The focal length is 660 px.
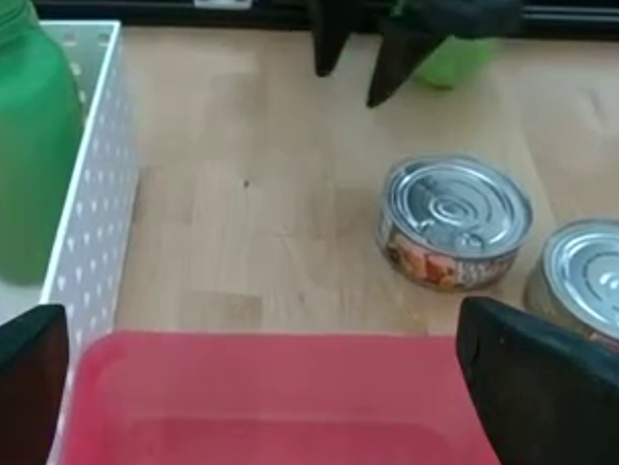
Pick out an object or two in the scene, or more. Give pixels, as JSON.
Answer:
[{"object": "green fruit", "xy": [463, 39]}]

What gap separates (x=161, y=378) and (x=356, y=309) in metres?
0.13

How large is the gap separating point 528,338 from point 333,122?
0.41 m

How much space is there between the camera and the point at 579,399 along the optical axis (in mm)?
85

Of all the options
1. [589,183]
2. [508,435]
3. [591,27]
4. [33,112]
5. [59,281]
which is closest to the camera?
[508,435]

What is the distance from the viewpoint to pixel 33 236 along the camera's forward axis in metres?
0.33

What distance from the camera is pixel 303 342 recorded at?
291 millimetres

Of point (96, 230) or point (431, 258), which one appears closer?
point (96, 230)

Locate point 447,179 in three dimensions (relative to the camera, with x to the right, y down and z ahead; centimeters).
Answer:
(8.1, -3.2, 41.4)

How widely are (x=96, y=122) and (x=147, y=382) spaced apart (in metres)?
0.12

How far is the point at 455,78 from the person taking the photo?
0.52 meters

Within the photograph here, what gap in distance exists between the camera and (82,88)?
35.8 centimetres

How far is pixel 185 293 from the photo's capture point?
0.38 m

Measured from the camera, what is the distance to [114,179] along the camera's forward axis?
344 mm

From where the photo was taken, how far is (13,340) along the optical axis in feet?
0.28

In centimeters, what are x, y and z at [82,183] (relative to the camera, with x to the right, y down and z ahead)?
(-9.8, -2.1, 27.3)

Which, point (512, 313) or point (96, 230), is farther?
point (96, 230)

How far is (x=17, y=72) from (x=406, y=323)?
24.5 cm
